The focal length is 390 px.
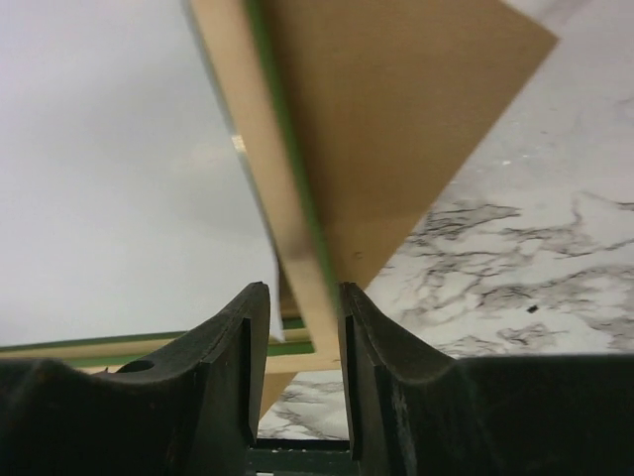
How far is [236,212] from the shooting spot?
7.17 inches

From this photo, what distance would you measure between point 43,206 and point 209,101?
0.11m

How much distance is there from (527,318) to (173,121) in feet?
0.66

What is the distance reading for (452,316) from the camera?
0.21m

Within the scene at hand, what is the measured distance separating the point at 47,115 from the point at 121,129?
31 mm

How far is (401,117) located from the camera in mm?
146

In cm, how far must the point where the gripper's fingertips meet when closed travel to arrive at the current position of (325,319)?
4.0

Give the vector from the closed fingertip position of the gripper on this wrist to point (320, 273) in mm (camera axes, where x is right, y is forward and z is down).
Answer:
(6, 19, -5)

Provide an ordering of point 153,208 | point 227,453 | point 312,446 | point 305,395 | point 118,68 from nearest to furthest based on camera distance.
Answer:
point 227,453, point 118,68, point 153,208, point 305,395, point 312,446

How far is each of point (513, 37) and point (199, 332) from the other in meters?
0.14

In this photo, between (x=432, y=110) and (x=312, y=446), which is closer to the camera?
(x=432, y=110)

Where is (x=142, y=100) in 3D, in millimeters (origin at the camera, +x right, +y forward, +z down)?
(-70, 153, -55)

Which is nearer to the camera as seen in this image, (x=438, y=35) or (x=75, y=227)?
(x=438, y=35)

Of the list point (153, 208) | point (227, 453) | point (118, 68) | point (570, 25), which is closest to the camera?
point (227, 453)

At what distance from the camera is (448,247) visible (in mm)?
184

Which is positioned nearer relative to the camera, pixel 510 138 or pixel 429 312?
pixel 510 138

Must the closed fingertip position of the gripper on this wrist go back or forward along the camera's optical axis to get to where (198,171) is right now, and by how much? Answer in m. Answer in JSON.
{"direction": "forward", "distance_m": 0.021}

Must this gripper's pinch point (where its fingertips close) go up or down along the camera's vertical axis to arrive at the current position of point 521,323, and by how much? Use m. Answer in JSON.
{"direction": "down", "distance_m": 0.026}

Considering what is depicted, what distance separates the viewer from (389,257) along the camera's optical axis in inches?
7.29

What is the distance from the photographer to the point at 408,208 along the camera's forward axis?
0.17 meters

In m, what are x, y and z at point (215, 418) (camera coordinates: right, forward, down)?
(-0.020, 0.073, 0.034)

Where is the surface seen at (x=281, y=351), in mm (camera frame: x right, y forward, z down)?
(-20, 203, 58)

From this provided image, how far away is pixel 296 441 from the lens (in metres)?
0.32

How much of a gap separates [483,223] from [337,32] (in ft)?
0.34

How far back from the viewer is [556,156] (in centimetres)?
15.3

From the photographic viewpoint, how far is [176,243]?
19.5 centimetres

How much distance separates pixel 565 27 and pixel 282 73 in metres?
0.10
